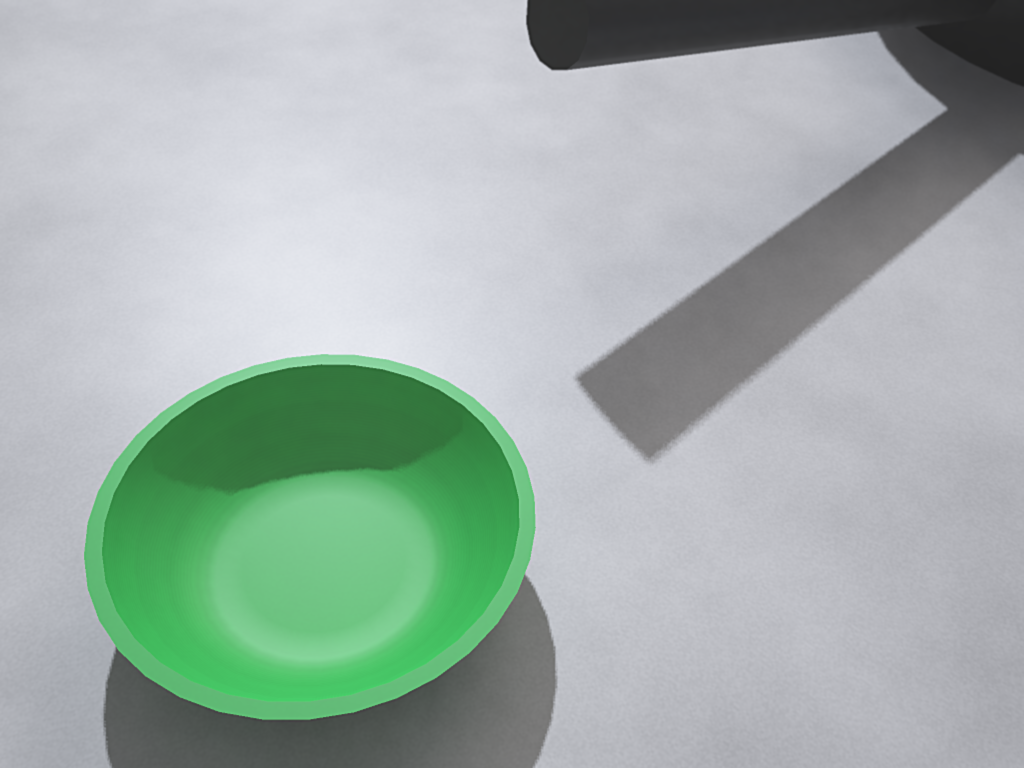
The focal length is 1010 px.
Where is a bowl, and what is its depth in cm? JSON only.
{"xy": [309, 536], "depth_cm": 20.1}
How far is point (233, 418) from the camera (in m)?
0.208
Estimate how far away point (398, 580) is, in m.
0.195
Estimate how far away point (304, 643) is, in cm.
18.5
